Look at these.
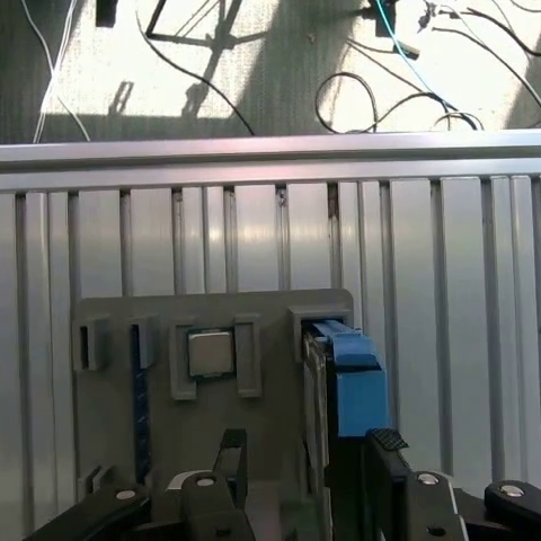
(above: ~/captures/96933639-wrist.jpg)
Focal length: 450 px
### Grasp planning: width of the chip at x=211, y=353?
3.2 cm.

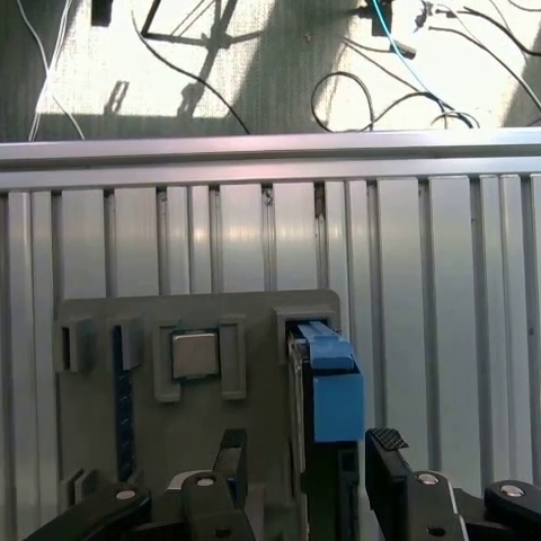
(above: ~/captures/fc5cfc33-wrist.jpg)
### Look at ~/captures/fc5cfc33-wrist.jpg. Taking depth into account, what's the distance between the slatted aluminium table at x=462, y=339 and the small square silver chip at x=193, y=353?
20.3 cm.

